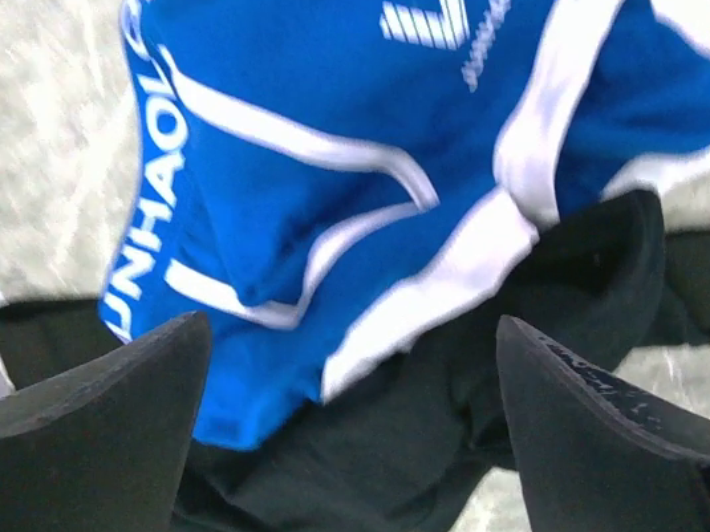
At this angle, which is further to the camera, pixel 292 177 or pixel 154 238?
pixel 154 238

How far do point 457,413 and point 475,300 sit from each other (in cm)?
5.6

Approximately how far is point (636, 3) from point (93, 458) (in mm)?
197

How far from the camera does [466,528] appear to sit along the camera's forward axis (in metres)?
0.29

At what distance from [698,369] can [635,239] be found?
104 mm

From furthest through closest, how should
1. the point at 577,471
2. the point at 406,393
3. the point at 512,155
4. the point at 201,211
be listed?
the point at 201,211 → the point at 406,393 → the point at 512,155 → the point at 577,471

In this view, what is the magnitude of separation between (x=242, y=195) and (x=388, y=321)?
66 mm

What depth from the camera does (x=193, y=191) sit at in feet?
0.74

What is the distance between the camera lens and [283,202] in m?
0.20

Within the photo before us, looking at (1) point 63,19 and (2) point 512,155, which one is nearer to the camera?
(2) point 512,155

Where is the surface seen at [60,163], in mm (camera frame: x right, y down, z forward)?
(-125, -43, 245)

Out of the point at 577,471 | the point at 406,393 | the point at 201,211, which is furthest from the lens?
the point at 201,211

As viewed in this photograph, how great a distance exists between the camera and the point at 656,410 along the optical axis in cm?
8.4

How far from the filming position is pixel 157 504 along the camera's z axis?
0.12 m

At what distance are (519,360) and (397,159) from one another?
0.320 ft

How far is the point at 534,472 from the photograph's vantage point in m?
0.11

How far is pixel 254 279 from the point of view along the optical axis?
0.704 feet

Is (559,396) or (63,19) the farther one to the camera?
(63,19)

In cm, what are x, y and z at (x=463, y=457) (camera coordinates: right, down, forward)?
(4.5, 7.9, 23.7)

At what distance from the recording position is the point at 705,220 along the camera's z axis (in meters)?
0.21

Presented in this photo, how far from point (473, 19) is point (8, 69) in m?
0.18

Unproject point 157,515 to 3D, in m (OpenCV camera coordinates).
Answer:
(-0.039, 0.050, 0.115)

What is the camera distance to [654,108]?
6.88 inches
